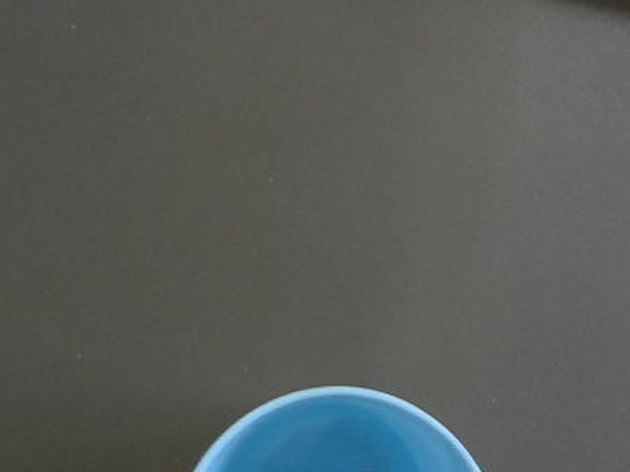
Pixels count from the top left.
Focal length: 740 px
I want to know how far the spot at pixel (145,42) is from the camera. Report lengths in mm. 276
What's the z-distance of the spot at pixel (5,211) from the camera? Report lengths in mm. 263
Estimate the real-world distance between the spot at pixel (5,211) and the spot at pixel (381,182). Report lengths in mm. 135
